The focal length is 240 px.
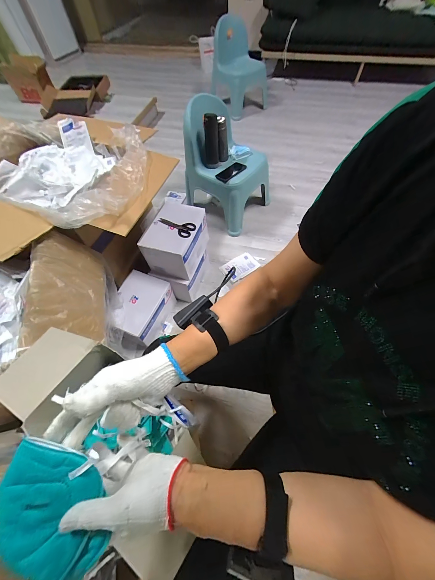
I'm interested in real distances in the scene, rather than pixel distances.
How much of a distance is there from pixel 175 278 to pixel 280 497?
89.7 centimetres

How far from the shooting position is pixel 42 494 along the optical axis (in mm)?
264

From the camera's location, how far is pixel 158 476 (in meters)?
0.275

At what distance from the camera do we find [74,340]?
1.748 feet

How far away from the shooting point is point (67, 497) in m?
0.266

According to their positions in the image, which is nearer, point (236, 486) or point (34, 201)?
point (236, 486)

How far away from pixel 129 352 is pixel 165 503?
91.2cm

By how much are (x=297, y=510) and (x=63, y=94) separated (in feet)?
9.684

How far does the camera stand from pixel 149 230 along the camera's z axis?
3.307 feet

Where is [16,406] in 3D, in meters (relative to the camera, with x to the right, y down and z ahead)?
(-0.392, 0.226, 0.478)

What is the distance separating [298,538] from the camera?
0.791 feet

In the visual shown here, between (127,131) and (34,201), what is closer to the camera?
(34,201)

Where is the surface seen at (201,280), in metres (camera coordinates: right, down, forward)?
(-0.081, -0.053, 1.251)

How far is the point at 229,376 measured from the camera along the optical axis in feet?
1.851

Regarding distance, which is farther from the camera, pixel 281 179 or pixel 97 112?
pixel 97 112

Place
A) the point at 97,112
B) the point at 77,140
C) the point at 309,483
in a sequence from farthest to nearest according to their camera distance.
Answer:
the point at 97,112 > the point at 77,140 > the point at 309,483

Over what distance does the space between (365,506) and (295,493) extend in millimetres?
69

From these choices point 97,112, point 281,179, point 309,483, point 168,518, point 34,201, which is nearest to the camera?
point 168,518

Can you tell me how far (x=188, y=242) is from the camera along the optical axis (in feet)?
3.136

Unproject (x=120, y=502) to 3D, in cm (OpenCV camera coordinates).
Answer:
(-9.8, 21.5, 25.1)

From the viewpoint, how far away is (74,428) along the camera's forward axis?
32.1 centimetres

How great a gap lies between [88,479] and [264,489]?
0.192 m

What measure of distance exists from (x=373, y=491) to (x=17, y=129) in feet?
5.129
